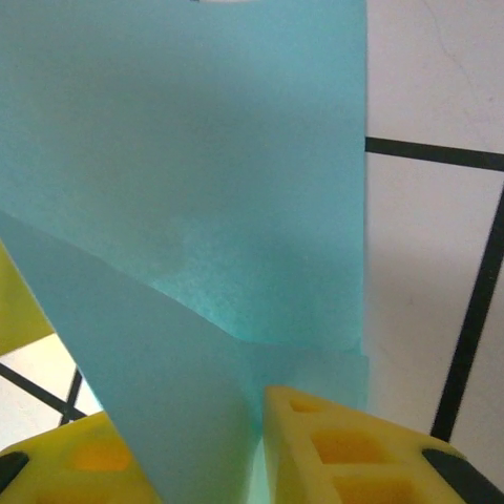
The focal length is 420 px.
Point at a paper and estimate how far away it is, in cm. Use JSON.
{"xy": [171, 156], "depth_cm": 12.3}
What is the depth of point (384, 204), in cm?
10.1
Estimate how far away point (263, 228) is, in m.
0.110
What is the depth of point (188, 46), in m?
0.127
